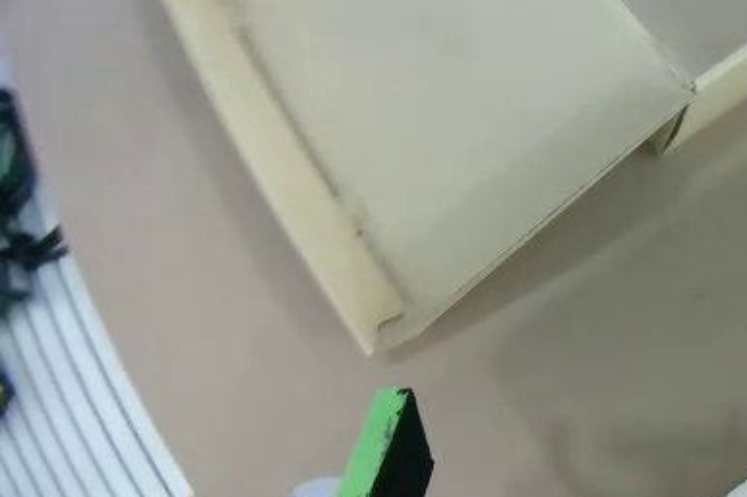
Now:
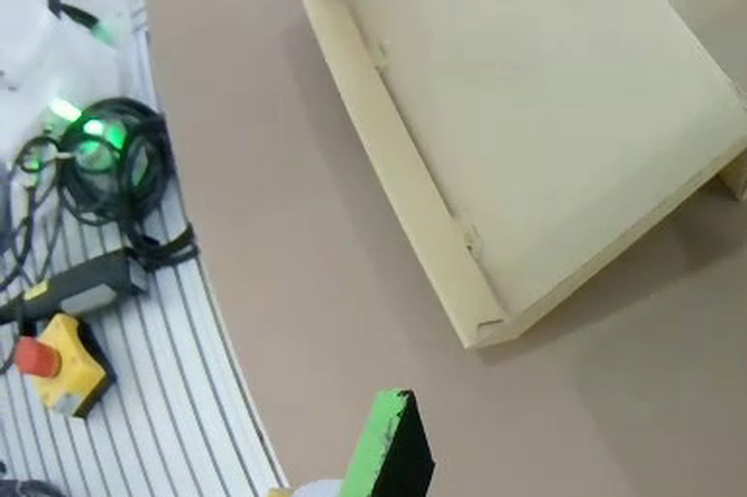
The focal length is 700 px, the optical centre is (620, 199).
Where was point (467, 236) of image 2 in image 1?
[355, 220]
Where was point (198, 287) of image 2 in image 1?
[78, 283]
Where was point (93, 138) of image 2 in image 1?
out of view
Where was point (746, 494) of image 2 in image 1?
[687, 477]
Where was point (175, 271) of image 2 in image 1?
[56, 267]
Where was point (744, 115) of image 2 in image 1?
[669, 78]
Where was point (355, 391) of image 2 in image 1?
[256, 404]
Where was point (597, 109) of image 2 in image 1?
[492, 72]
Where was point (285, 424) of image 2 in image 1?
[189, 446]
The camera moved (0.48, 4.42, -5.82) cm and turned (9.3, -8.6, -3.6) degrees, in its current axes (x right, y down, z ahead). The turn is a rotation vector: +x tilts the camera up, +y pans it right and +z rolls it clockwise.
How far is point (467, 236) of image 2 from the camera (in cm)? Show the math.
Same point in image 1: (355, 220)
Lens distortion: too large to triangulate
Estimated depth ≈ 47.0 cm
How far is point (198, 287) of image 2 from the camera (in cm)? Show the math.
Same point in image 1: (78, 283)
Lens distortion: too large to triangulate
Estimated depth ≈ 61.1 cm
